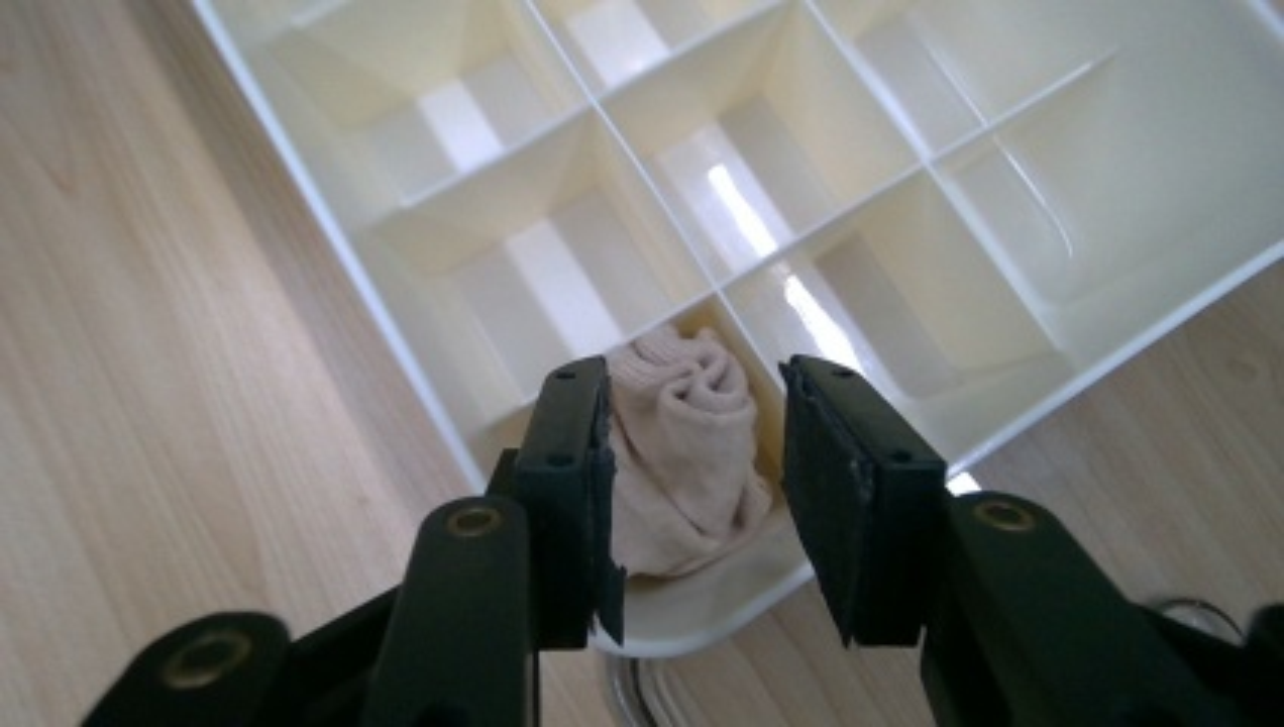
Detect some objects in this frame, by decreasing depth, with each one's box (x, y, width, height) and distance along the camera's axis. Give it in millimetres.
- white plastic compartment organizer: [197, 0, 1087, 657], 214 mm
- beige sock: [609, 327, 163, 249], 149 mm

